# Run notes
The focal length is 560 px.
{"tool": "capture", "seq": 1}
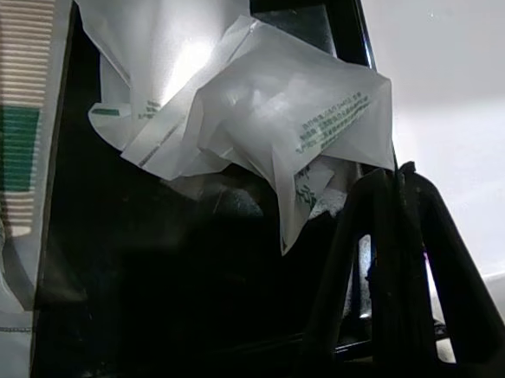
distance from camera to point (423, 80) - 364 millimetres.
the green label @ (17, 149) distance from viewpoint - 202 millimetres.
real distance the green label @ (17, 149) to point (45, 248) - 34 millimetres.
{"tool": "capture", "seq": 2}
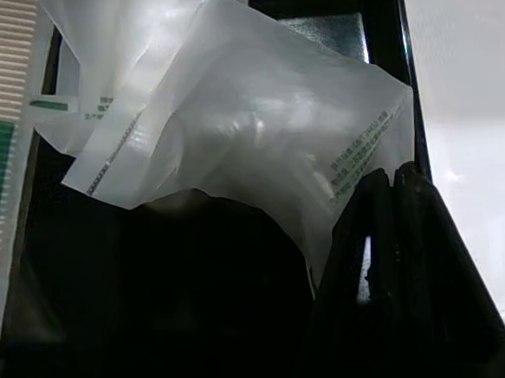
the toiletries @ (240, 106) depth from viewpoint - 150 millimetres.
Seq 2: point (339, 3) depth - 175 millimetres.
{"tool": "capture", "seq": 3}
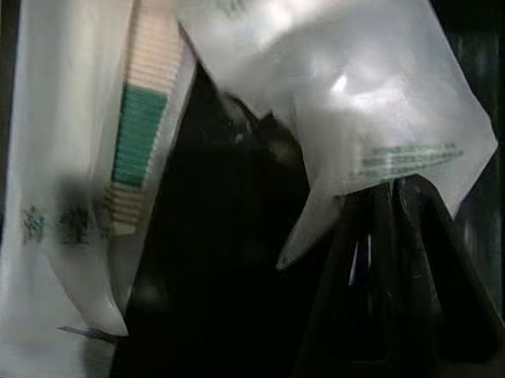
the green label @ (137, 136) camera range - 173 millimetres.
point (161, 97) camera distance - 175 millimetres.
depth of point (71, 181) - 151 millimetres.
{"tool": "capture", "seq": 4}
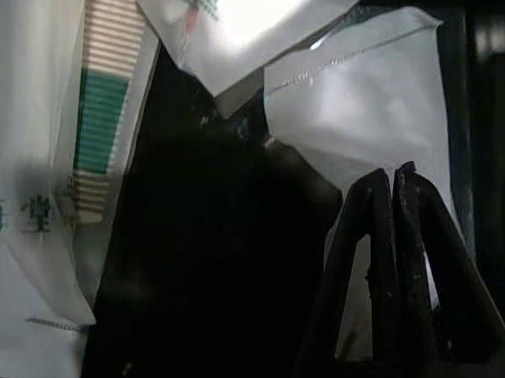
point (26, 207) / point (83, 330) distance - 45 millimetres.
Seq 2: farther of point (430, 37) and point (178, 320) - Point (430, 37).
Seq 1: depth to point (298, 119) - 156 millimetres.
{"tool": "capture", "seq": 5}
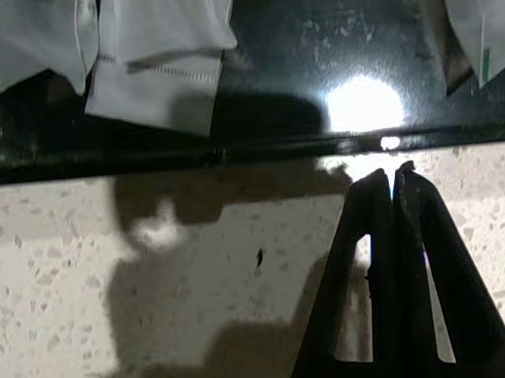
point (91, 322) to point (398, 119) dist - 127 millimetres.
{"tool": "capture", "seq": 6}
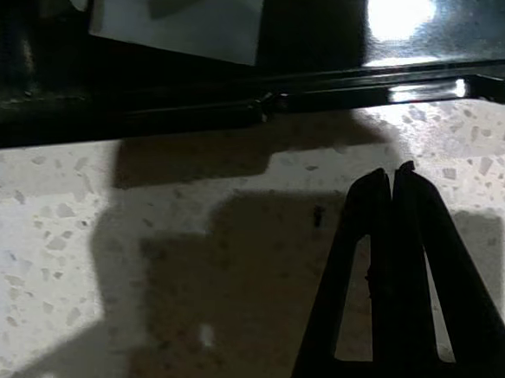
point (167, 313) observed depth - 166 millimetres.
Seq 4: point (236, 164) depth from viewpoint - 181 millimetres.
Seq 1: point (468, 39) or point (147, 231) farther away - Point (468, 39).
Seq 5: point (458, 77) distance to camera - 189 millimetres.
